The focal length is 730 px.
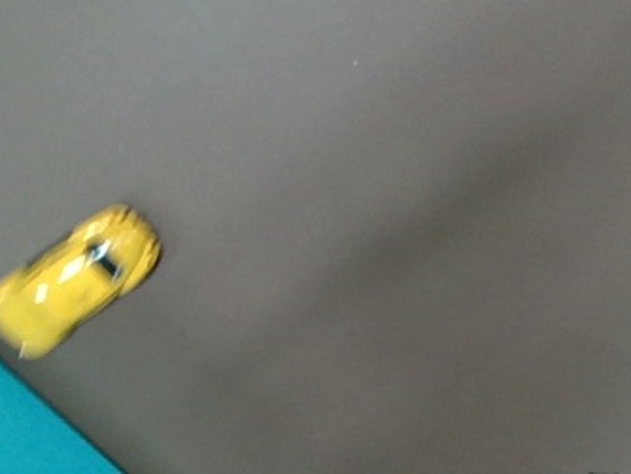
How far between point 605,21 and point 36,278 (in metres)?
0.37

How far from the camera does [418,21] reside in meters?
0.41

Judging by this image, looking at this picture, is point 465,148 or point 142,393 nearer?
point 465,148

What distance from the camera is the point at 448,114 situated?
0.43 metres

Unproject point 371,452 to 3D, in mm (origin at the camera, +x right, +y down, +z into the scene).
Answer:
(39, 147, 504)

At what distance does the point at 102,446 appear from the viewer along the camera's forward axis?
0.51 meters

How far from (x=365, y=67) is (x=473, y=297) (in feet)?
0.53

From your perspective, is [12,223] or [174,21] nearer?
[174,21]

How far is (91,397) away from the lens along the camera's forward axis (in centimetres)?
49.8

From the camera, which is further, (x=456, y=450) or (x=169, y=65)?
(x=456, y=450)

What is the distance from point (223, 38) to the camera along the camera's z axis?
1.386 ft

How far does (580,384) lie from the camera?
0.48 m

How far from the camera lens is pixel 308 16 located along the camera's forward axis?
16.39 inches

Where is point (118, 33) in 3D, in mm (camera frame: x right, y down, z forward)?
(-109, -115, 425)

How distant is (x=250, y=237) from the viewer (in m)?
0.46

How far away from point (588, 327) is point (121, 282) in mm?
296

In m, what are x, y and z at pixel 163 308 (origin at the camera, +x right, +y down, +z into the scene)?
(-0.093, 0.044, 0.476)

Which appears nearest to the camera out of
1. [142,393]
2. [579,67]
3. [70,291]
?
[579,67]

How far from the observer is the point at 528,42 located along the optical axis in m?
0.41

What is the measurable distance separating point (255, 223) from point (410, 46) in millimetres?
142

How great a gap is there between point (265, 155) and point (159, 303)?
116mm

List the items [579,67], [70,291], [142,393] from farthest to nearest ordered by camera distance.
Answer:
[142,393] > [70,291] > [579,67]

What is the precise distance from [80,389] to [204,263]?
12.0cm
